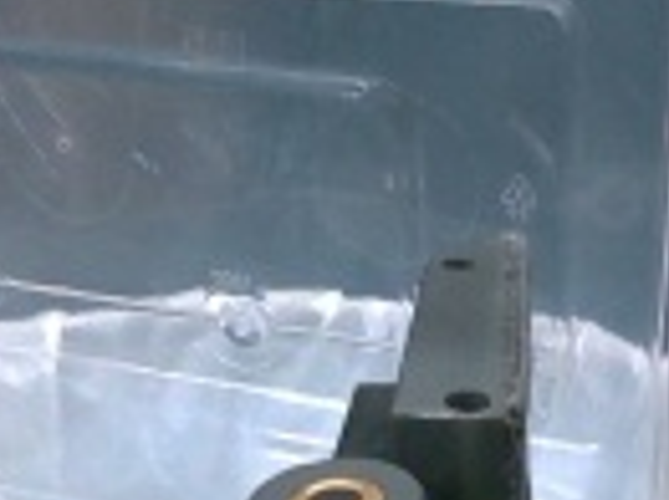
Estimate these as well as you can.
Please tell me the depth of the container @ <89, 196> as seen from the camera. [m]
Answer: Estimated at 0.183 meters.
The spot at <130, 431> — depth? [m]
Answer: Roughly 0.196 meters from the viewpoint.
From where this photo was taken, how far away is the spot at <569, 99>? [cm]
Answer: Estimated at 12.6 centimeters.
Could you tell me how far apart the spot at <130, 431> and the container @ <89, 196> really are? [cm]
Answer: Around 4.1 centimeters, point to point.
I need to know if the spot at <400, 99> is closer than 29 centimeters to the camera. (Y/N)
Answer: Y
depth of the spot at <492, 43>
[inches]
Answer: 5.2 inches from the camera.
